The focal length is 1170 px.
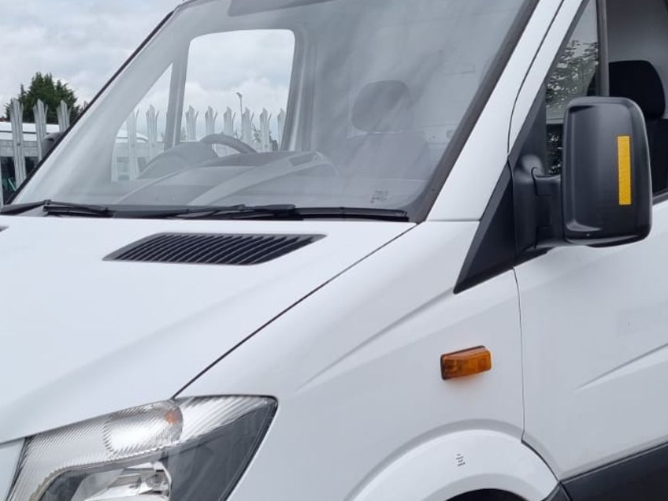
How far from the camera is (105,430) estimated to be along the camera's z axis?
2.41 m

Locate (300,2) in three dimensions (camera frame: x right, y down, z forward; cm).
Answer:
(-10, -79, 380)

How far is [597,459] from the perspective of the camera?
11.1 ft

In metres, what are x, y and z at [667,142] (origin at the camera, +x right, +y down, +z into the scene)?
(1.07, -0.35, 3.72)

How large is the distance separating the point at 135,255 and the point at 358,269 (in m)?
0.65

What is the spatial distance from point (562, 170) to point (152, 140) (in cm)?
153

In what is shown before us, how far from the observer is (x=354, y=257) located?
2759 mm

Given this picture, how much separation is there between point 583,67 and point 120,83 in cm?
169

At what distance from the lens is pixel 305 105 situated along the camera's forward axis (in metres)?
3.50

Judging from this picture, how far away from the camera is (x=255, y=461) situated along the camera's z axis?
2.44 m

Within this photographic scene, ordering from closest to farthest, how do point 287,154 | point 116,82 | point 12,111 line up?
point 287,154, point 116,82, point 12,111

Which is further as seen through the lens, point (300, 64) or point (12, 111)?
point (12, 111)

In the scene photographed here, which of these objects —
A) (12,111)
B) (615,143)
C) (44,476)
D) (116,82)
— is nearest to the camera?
(44,476)

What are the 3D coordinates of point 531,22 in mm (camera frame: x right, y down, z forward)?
(541, -623, 3211)

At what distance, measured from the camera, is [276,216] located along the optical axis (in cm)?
312

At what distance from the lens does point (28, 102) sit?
2234 centimetres

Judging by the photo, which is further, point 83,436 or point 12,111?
point 12,111

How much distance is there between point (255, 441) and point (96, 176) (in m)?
1.62

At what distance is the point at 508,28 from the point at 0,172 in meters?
5.42

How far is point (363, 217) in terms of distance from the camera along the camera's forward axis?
2.98 meters

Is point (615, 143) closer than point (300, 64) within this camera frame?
Yes

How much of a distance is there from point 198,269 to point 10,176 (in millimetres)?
5550

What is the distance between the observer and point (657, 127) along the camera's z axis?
3.73 m
